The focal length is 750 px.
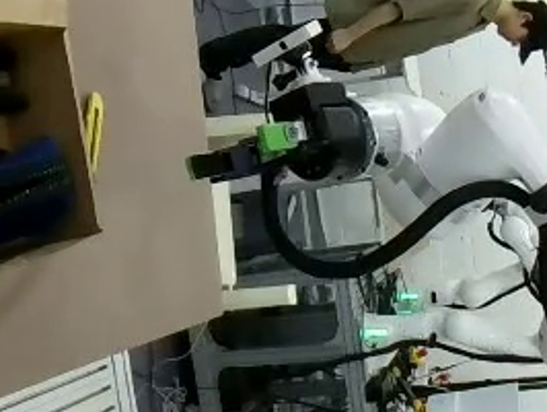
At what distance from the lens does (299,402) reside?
9.049 feet

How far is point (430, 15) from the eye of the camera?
2.703m

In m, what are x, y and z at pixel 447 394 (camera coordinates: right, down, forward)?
(0.674, 0.717, 2.762)

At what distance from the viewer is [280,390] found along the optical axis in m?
2.797

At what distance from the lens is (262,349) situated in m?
2.634

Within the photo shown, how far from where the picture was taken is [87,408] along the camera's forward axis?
3.103ft

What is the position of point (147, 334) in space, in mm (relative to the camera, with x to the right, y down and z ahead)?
(-150, 151, 866)

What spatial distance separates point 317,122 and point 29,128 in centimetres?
26.3

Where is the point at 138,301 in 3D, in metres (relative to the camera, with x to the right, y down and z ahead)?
(-0.157, 0.110, 0.854)

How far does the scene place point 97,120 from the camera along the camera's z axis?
794 millimetres

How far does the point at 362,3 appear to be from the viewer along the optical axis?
9.089ft

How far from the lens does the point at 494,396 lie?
268.5cm

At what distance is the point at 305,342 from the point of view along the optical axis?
2617 mm
